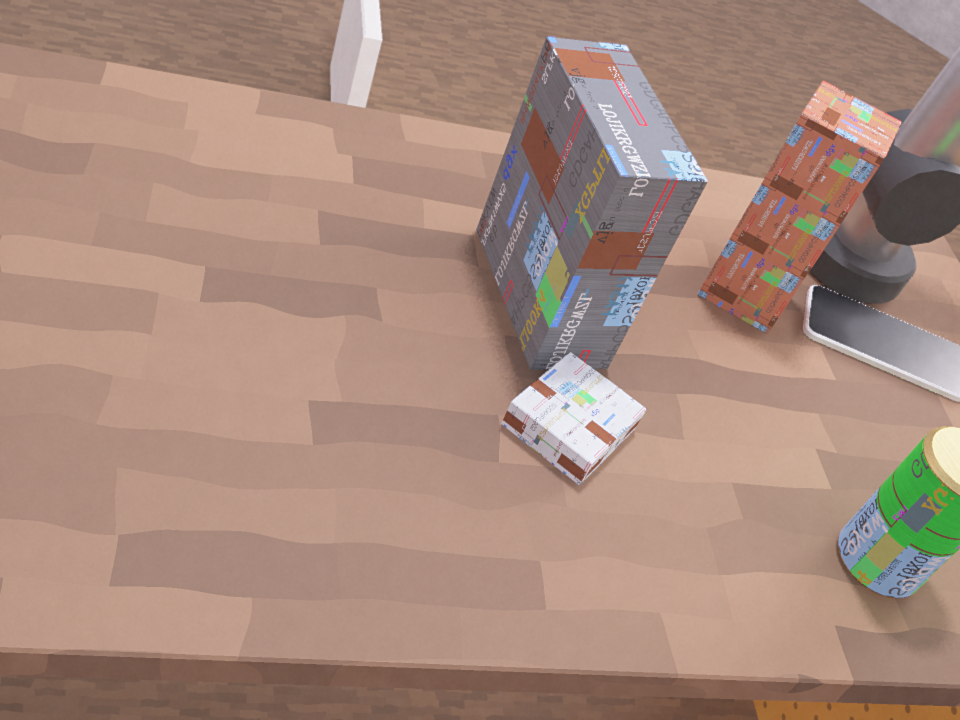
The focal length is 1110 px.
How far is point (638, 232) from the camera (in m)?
0.765
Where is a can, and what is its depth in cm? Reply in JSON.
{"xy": [908, 520], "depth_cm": 74.5}
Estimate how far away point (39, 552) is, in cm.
63.6
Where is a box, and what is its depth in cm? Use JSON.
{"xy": [573, 417], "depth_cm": 79.3}
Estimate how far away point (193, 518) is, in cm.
67.9
